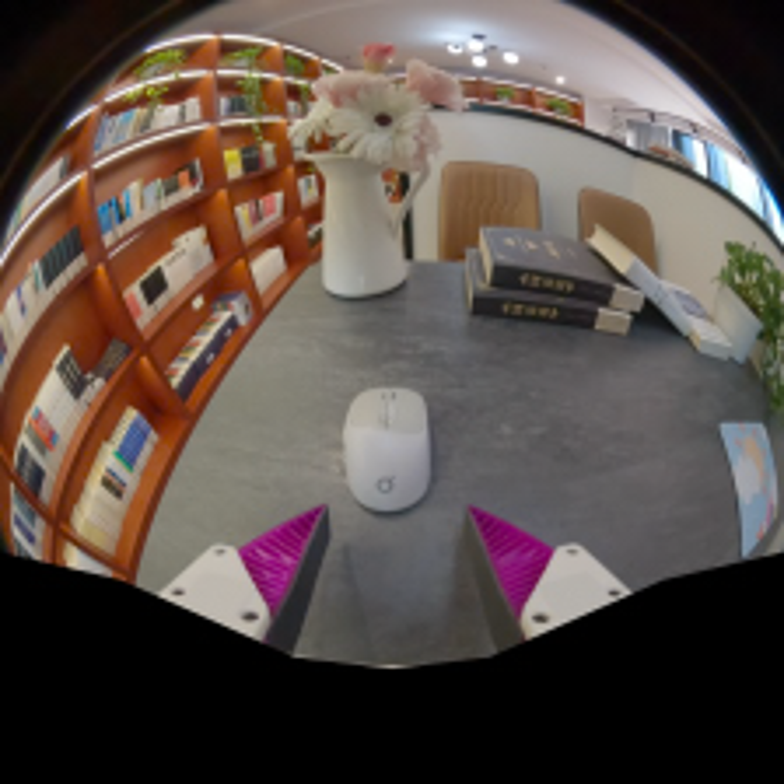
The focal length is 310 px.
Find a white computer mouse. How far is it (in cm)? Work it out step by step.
Position in the image: (386, 449)
Opposite edges: (344, 451), (428, 451)
Size in pixels = 428 - 344 = 84 px
Actual size ≈ 5.9 cm
Depth = focal length * actual size / size in pixels = 310 * 5.9 / 84 = 21.8 cm
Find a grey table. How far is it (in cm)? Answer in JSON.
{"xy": [526, 404], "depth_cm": 26.5}
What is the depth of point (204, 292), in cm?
152.1
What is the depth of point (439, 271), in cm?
46.0
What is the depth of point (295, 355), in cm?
33.8
